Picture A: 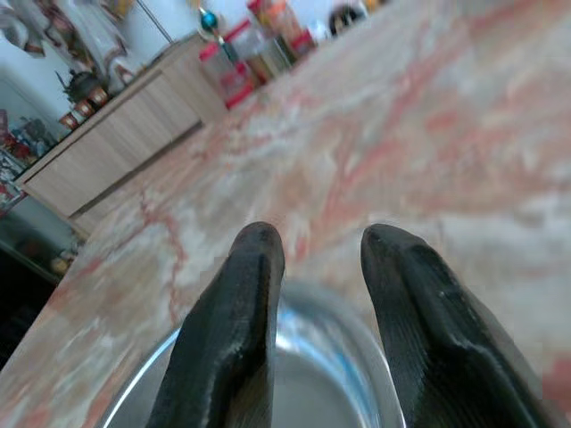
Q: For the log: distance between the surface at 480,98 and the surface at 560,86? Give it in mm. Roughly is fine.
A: Roughly 52 mm
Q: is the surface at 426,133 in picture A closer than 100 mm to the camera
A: No
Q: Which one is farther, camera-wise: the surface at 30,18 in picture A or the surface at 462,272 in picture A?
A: The surface at 30,18 in picture A
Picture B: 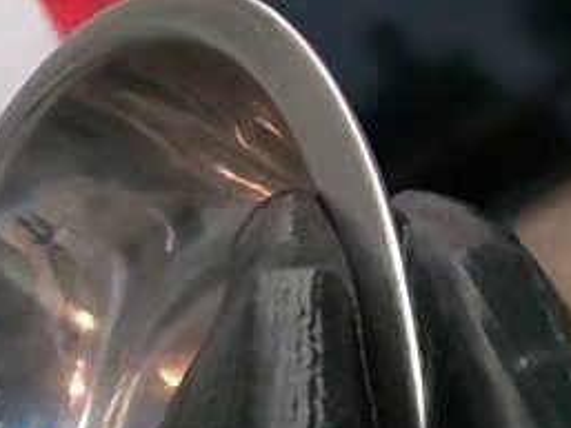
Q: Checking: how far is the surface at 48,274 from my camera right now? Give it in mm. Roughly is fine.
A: Roughly 195 mm
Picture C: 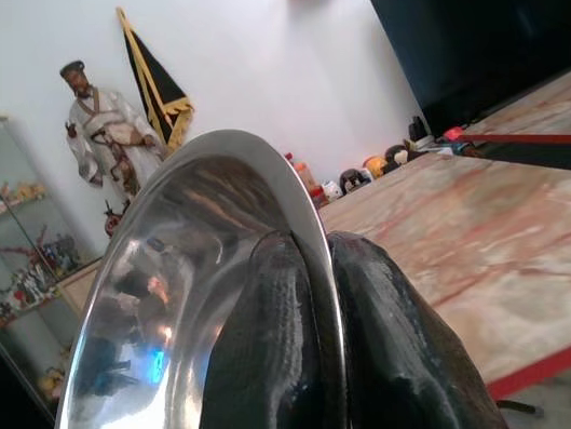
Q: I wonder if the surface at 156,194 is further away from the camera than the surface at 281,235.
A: Yes
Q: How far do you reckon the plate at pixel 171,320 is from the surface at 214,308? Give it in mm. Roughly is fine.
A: Roughly 24 mm
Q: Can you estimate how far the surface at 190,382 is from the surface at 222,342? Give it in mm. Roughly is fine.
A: Roughly 129 mm
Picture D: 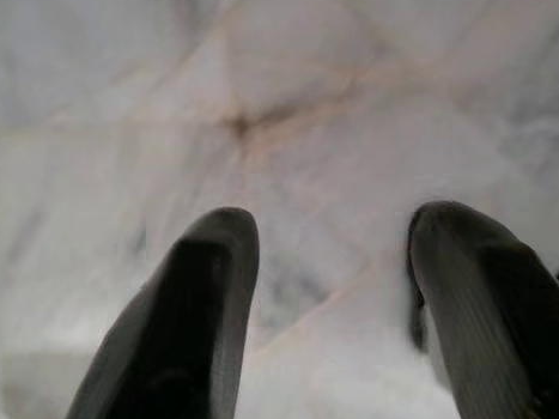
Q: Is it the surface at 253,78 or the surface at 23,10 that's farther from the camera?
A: The surface at 23,10
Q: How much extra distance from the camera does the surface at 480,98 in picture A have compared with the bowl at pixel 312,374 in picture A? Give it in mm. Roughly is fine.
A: Roughly 106 mm
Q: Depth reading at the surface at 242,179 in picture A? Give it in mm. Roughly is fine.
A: Roughly 461 mm
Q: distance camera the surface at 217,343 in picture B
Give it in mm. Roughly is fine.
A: Roughly 72 mm
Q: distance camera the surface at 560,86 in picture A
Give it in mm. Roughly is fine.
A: Roughly 243 mm
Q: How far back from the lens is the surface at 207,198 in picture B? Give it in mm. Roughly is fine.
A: Roughly 173 mm
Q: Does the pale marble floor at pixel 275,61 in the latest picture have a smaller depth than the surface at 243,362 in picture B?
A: No
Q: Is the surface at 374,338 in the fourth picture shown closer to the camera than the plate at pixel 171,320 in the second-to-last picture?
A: No
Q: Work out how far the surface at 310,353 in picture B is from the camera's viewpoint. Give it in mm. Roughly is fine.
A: Roughly 67 mm
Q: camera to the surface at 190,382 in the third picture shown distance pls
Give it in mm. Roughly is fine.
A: Roughly 181 mm
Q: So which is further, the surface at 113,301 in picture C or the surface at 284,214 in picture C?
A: The surface at 113,301 in picture C
